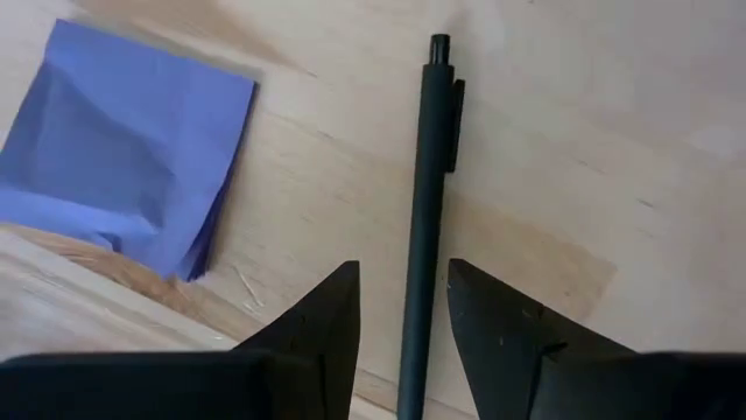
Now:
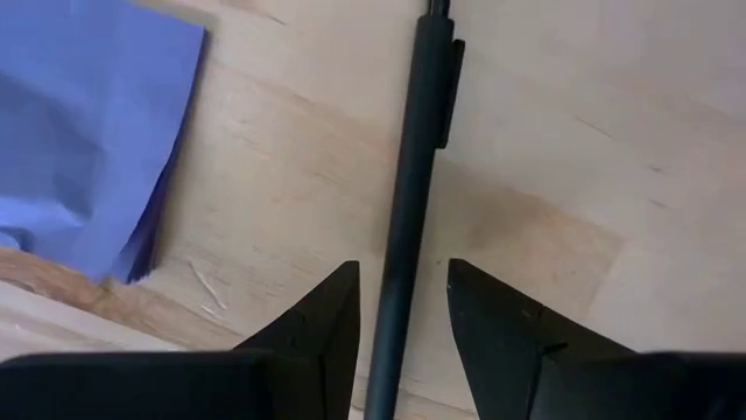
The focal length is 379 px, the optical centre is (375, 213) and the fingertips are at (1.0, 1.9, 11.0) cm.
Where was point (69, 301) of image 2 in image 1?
[144, 293]
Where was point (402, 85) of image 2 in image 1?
[414, 123]
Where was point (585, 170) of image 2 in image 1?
[579, 204]
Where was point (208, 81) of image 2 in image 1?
[255, 122]
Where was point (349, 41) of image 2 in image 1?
[369, 89]
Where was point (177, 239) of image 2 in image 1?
[227, 248]
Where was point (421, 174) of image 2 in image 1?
[432, 191]
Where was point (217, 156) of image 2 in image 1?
[261, 183]
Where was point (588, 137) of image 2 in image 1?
[582, 174]
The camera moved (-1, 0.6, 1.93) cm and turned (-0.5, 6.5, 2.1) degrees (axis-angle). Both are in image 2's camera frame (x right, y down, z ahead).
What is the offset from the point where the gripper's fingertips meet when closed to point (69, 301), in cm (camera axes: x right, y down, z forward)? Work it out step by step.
Same point in image 1: (144, 293)
Lens distortion: small, but the point shifts too little to triangulate reliably
Depth ~ 11.7 cm
Right of the camera ~ -9.6 cm
Down from the camera ~ 2.8 cm
Offset = (right, down, depth) - fingertips = (-9.6, 2.8, 11.7) - (1.0, 1.9, 11.0) = (-10.6, 0.9, 0.7) cm
Between the fingers? no
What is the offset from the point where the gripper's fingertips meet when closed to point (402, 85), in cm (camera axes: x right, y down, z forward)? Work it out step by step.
Same point in image 1: (414, 123)
Lens distortion: small
With the camera's turn undone = (414, 123) rotated by (0.5, -6.5, -2.1) degrees = (368, 119)
Parallax in x = 368 - 402 = -34 px
Pixels from centre = 368 - 375 = -7 px
Depth = (focal length * move right - pixels from centre * move ahead) / parallax = (379 * (-1) - (-7) * 1.93) / (-34) = (-379 - (-13.51)) / (-34) = -365.49 / (-34) = 10.7 cm
Right of the camera = (x - centre x) * depth / focal length = (402 - 375) * 10.7 / 379 = 0.8 cm
Down from the camera = (y - centre y) * depth / focal length = (85 - 213) * 10.7 / 379 = -3.6 cm
Offset = (right, down, depth) - fingertips = (0.8, -3.6, 10.7) - (1.0, 1.9, 11.0) = (-0.2, -5.5, -0.3) cm
Between the fingers? no
